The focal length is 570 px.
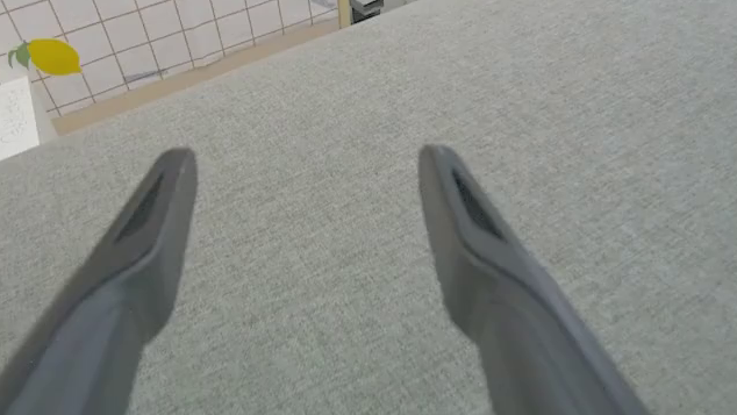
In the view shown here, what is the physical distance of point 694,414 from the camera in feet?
0.52

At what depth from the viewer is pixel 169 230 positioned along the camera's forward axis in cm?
8.5

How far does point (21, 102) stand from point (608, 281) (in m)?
0.68

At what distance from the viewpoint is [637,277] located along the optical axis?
7.22 inches

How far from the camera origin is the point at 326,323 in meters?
0.18

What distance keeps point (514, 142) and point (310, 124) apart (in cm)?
8.3

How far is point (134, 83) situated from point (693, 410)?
2.476ft

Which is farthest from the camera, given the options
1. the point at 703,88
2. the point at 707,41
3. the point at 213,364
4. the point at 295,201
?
the point at 707,41

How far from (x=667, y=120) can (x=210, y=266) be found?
18.0 cm

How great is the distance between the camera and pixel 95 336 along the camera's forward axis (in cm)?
6.8

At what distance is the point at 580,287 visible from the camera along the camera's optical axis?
0.595 ft

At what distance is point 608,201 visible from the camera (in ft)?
0.67

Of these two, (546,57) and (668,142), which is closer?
(668,142)

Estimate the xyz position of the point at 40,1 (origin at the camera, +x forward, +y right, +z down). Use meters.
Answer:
(0.610, -0.396, -0.246)

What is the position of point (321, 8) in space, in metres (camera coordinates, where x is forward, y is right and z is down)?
(0.840, -0.071, -0.306)

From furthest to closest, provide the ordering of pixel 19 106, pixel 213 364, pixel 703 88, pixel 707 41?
1. pixel 19 106
2. pixel 707 41
3. pixel 703 88
4. pixel 213 364

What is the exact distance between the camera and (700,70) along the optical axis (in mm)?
252

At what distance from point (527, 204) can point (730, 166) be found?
0.07 metres

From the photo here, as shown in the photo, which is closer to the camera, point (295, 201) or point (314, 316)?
point (314, 316)

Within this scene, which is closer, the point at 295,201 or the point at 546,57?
the point at 295,201

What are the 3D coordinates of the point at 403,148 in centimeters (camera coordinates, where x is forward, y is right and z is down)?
(22.9, 1.4, -2.4)

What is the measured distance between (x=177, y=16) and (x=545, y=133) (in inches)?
24.96

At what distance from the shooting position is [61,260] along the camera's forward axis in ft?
0.65
